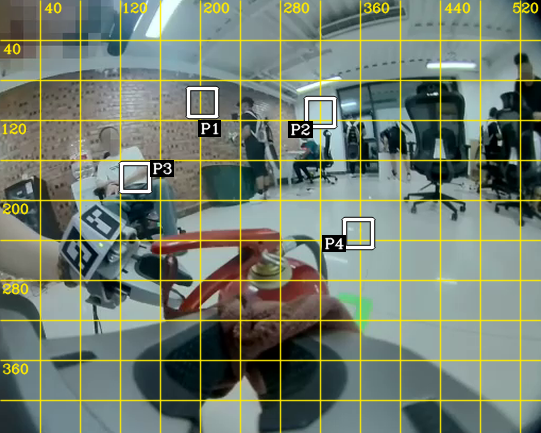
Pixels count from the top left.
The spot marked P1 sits 7.6ft from the camera.
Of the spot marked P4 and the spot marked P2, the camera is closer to the spot marked P4.
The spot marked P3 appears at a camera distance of 3.6ft.
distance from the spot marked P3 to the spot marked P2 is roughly 16.7ft
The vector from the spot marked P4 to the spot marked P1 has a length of 9.9ft.
